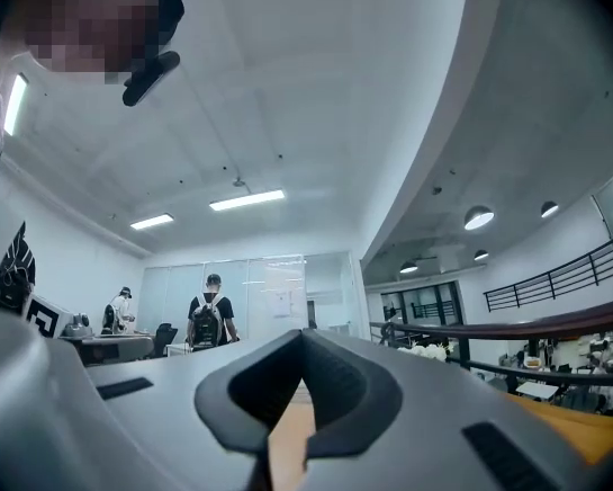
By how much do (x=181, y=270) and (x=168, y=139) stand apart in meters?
2.953

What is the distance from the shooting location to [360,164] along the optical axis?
2.476m

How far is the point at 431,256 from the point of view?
15.592ft

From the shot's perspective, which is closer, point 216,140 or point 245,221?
point 216,140

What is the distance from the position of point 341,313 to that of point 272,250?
2617 mm

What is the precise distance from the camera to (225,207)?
8.399 ft

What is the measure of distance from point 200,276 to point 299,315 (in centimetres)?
243.5

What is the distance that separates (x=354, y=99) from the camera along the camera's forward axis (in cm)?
191.2

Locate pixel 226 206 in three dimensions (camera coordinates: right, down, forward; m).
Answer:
(-1.283, -0.631, 2.548)

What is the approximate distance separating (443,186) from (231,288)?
5029mm

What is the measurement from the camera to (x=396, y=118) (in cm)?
118.5

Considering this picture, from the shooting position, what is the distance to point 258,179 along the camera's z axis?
10.808ft

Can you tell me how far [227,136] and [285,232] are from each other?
2.130 meters

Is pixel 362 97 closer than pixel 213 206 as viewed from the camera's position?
Yes

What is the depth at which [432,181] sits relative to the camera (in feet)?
9.478

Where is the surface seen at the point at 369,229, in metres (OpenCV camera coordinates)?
(0.966, -0.251, 2.529)

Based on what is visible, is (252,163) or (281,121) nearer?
(281,121)

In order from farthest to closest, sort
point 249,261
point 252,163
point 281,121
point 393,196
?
point 249,261 > point 252,163 > point 281,121 > point 393,196

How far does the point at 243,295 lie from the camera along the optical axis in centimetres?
319.5

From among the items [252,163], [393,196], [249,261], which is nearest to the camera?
[393,196]

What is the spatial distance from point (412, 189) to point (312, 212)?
2.466 metres

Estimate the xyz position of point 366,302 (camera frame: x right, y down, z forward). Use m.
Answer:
(1.087, 1.027, 2.924)

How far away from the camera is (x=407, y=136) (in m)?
1.100
